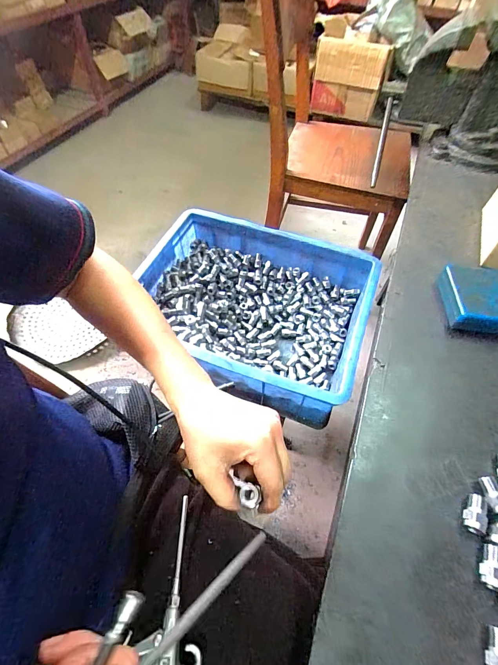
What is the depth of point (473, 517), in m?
0.266
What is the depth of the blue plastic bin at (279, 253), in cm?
58.2
